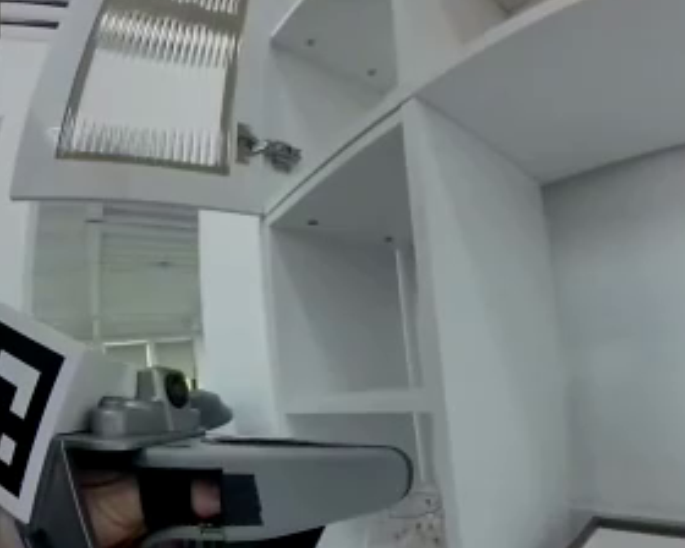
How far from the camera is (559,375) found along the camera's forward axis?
0.373 metres

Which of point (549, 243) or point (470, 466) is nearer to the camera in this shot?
point (470, 466)

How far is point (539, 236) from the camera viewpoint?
1.337ft

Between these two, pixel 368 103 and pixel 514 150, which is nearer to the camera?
pixel 514 150

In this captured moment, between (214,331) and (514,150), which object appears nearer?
(514,150)

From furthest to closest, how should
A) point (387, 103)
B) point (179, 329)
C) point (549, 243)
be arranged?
point (179, 329) → point (549, 243) → point (387, 103)

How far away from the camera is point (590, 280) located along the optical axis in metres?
0.380

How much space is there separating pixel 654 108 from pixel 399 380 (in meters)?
0.491

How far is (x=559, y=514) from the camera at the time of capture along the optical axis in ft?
1.012

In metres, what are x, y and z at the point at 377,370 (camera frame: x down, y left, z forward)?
(0.145, -0.051, 0.553)

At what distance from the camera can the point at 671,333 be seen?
0.291m

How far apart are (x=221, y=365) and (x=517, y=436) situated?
139.8 cm

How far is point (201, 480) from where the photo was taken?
123 mm

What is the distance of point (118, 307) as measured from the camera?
5044mm

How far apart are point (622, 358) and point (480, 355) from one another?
0.661 feet

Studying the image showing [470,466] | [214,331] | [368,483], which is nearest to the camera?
[368,483]

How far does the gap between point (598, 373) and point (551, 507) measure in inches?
6.74

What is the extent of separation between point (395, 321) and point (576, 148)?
0.362 meters

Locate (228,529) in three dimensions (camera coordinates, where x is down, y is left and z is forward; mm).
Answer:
(86, 46, 114)

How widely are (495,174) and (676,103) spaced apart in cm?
18.9

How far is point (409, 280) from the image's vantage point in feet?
2.008

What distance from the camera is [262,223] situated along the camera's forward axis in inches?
21.20

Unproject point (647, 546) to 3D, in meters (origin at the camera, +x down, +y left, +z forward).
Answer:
(0.239, -0.275, 0.198)
